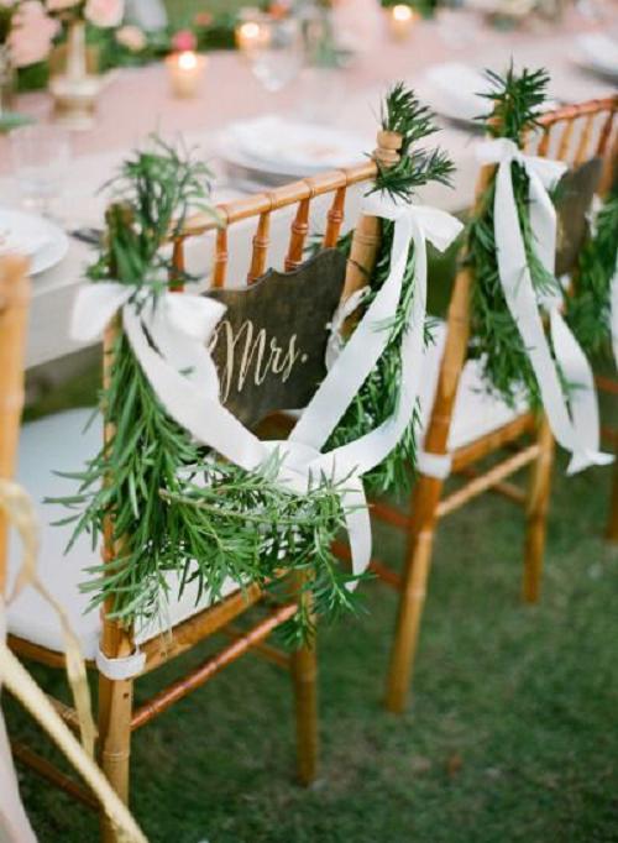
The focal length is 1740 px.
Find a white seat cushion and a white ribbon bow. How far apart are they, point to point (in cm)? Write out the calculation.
White seat cushion: at (52, 563), depth: about 218.2 cm
White ribbon bow: at (302, 454), depth: about 209.7 cm
Difference across the image: about 34.3 cm
Depth difference = 218.2 - 209.7 = 8.5 cm
Total distance = sqrt(difference across the image^2 + depth difference^2) = sqrt(34.3^2 + 8.5^2) = 35.3 cm
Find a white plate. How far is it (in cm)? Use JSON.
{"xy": [289, 147], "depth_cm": 270.0}
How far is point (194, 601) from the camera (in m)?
2.160
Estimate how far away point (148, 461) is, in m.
1.856
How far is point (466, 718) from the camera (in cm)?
277.8
